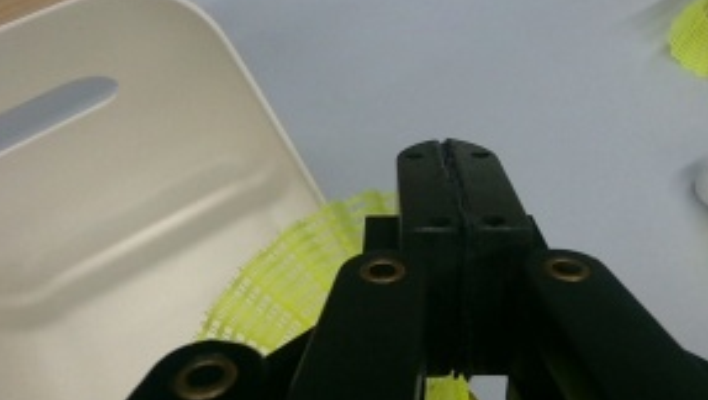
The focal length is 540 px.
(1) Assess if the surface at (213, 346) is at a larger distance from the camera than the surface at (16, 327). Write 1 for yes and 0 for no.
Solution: 0
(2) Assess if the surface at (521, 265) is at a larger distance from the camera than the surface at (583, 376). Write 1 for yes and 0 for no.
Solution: 1
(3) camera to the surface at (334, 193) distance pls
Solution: approx. 12.4 inches
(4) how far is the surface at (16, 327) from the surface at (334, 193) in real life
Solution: approx. 7.2 inches
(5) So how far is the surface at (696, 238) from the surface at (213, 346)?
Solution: approx. 12.9 inches
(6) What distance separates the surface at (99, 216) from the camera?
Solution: approx. 12.0 inches
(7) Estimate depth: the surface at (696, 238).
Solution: approx. 12.0 inches
